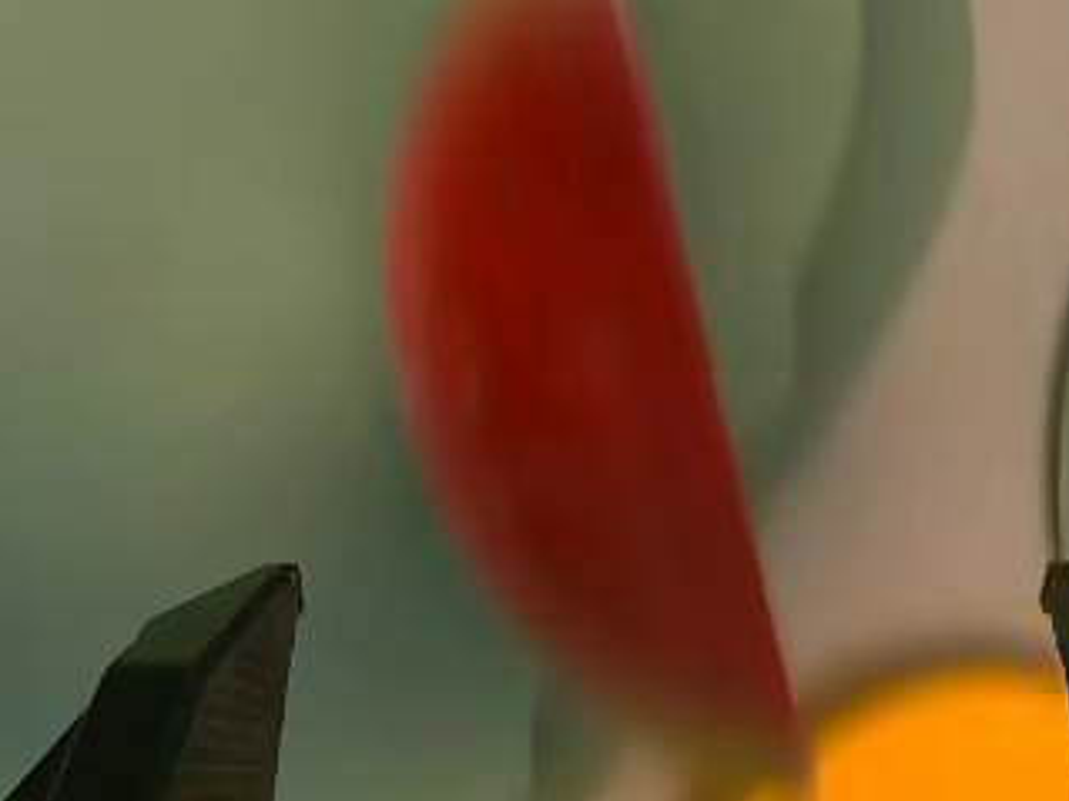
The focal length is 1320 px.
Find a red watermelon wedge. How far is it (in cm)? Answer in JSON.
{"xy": [564, 413], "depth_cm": 23.7}
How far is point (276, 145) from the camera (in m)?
0.207
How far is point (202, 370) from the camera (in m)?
0.205
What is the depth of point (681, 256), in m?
0.248
